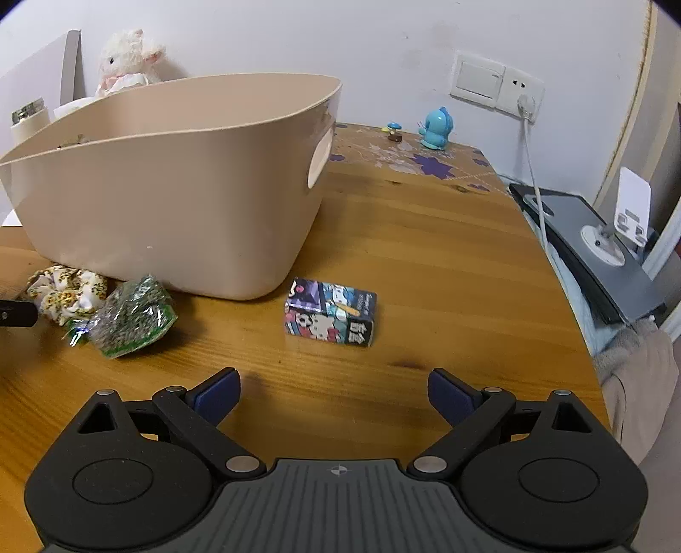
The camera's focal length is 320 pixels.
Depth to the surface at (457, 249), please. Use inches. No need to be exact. Roughly 10 in from the viewpoint.
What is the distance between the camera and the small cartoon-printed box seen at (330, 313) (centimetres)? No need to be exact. I'd estimate 17 cm.
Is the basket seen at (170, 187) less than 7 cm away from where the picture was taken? No.
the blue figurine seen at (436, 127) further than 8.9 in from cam Yes.
